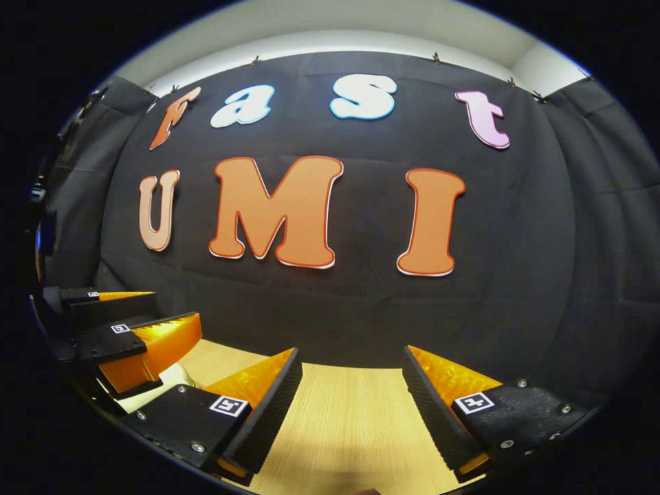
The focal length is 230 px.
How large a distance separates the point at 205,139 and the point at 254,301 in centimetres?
59.8

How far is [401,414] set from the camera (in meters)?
0.357

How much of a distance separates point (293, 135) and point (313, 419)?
31.60 inches

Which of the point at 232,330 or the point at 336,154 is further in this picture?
the point at 232,330

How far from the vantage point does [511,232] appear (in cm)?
47.8

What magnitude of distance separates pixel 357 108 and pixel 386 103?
0.089 m

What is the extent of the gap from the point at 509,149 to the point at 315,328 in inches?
34.28

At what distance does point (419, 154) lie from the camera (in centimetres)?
49.1

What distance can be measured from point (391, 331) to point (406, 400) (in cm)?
23.4

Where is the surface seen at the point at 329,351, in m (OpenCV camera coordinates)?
(-0.006, 0.342, 0.573)

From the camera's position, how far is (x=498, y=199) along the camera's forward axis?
477 millimetres

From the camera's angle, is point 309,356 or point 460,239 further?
point 309,356

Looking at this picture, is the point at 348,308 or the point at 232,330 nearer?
the point at 348,308

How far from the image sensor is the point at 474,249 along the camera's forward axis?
49.3 centimetres

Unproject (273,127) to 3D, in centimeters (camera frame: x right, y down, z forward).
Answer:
(-16.9, -38.7, 52.7)

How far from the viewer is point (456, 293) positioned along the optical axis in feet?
1.662

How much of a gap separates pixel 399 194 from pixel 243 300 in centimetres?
52.0

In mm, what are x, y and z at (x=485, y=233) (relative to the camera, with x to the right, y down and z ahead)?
(420, -47, 487)

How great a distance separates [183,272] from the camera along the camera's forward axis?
0.577 meters

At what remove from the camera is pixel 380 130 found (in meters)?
0.497

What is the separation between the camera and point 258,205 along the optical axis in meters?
0.524
